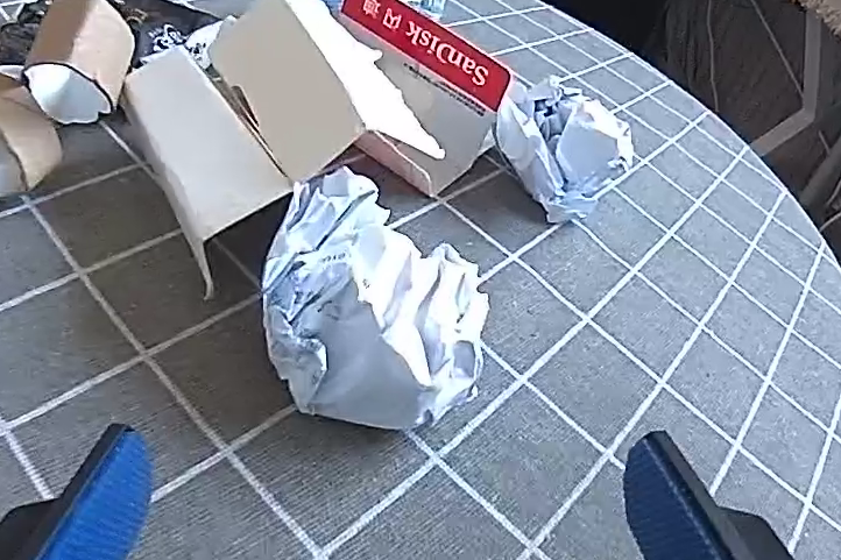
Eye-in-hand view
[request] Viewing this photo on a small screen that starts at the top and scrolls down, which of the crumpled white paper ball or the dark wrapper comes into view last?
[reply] the crumpled white paper ball
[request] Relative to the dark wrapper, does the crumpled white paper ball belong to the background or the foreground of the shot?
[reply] the foreground
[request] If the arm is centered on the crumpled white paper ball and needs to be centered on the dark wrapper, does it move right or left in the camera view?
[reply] left
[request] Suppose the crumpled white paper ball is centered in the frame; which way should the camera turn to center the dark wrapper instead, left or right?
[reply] left
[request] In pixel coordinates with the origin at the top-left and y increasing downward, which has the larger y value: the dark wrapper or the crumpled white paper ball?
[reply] the crumpled white paper ball
